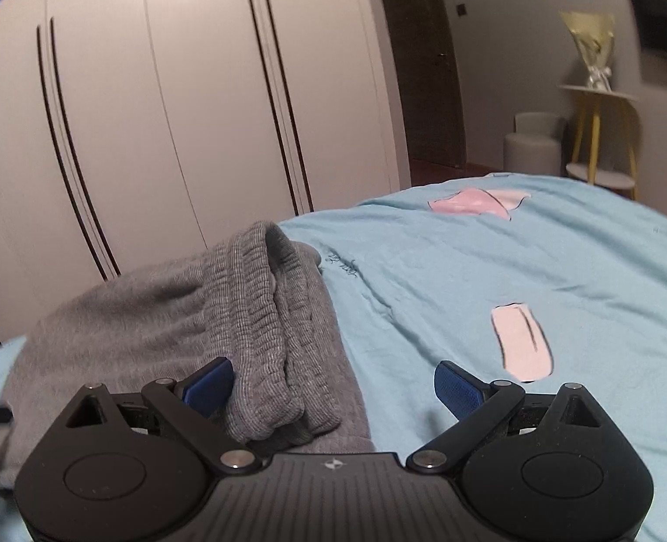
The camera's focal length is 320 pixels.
Which is the more distant of the pants near (273, 323) and the surface at (433, 351)?
A: the pants near (273, 323)
B: the surface at (433, 351)

B: the surface at (433, 351)

which one closer to camera, the surface at (282, 56) or the surface at (403, 54)?
A: the surface at (403, 54)
B: the surface at (282, 56)

B: the surface at (282, 56)

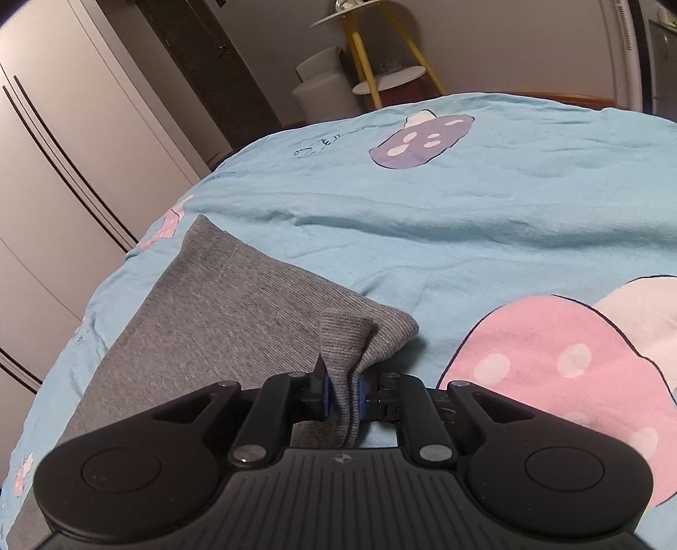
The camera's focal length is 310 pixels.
Which is the more distant of the grey stool near (320, 84) and the surface at (94, 202)?
A: the grey stool near (320, 84)
B: the surface at (94, 202)

A: the grey stool near (320, 84)

which one closer to camera, the bed cover near (423, 211) or the yellow-legged side table near (364, 62)?
A: the bed cover
B: the yellow-legged side table

A: the bed cover

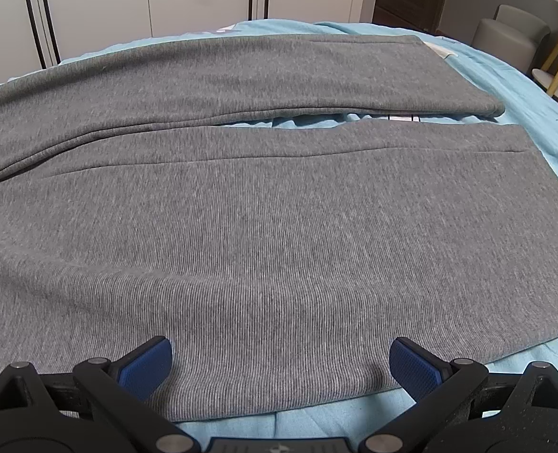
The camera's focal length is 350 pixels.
Which is the more distant of the surface at (93, 215) and the grey stool near (509, 34)?
A: the grey stool near (509, 34)
B: the surface at (93, 215)

A: the grey stool near (509, 34)

which one closer to camera, the surface at (247, 316) or the surface at (371, 36)?
A: the surface at (371, 36)
B: the surface at (247, 316)

B: the surface at (247, 316)

